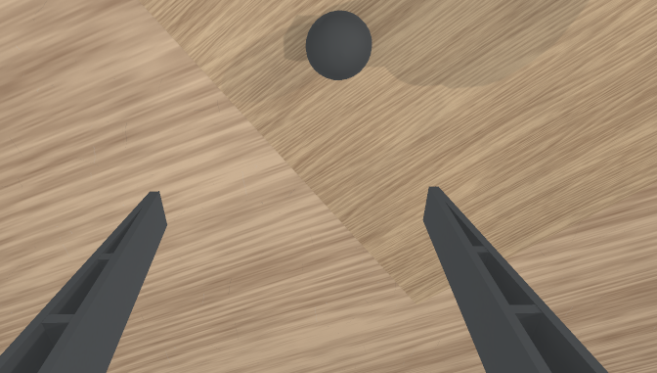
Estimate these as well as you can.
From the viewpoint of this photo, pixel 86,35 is 23.6 centimeters away.
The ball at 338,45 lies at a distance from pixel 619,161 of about 25.8 centimeters.
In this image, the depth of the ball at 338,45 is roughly 21.8 centimeters.
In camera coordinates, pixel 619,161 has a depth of 33.0 centimeters.
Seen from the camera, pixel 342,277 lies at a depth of 37.2 centimeters.
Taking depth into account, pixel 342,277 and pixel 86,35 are 27.8 centimeters apart.
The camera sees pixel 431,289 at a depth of 39.1 centimeters.
